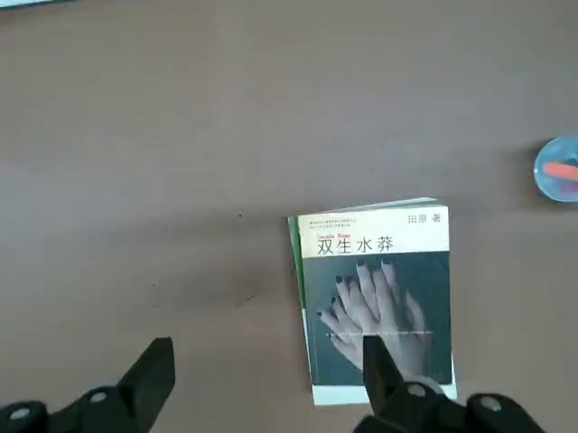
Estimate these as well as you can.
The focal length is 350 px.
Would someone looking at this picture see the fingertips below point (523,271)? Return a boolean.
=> True.
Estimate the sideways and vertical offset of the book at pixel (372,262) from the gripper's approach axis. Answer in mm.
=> Right 102 millimetres and down 24 millimetres.
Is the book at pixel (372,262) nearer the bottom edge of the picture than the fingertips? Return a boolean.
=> False.
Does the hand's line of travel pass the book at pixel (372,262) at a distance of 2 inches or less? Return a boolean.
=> False
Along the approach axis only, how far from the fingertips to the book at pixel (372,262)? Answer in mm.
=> 245 millimetres.
